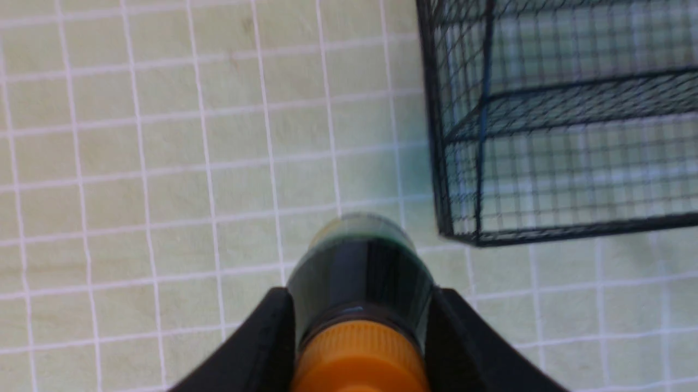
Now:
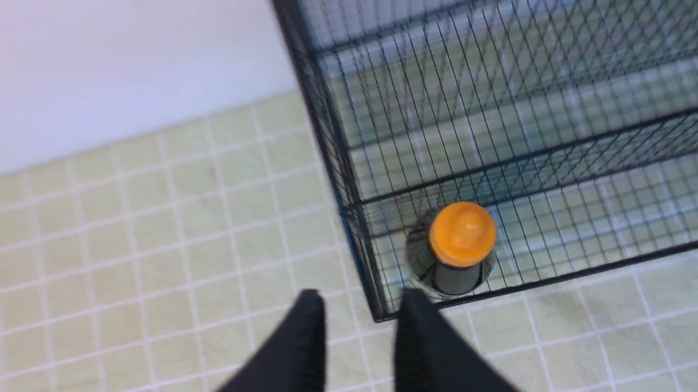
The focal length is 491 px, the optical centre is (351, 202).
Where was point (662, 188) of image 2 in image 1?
out of view
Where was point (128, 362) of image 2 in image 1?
[124, 247]
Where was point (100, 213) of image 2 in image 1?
[93, 57]
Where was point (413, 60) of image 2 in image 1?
out of view
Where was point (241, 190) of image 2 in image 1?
[283, 58]
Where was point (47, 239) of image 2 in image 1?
[18, 80]
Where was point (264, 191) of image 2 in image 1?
[313, 63]
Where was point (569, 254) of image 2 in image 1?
[652, 191]
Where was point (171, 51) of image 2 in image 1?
out of view
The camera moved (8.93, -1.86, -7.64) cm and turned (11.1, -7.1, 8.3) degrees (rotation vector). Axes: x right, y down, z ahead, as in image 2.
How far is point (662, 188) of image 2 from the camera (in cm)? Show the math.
Same point in image 1: out of view, so can't triangulate
Depth by eye ≈ 42.4 cm
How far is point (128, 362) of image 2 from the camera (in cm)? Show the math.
Same point in image 1: (124, 247)
Lens distortion: small
With the camera's turn undone = (124, 247) rotated by (-11.1, 7.1, -8.3) degrees = (202, 370)
Shift in x = 202 - 128 = 74 px
Pixels from centre = 202 - 351 = -149 px
Depth = (focal length × move right - pixels from centre × move ahead) / shift = (491 × 8.93 - (-149) × (-7.64)) / 74 = (4384.63 - 1138.36) / 74 = 3246.27 / 74 = 43.9 cm
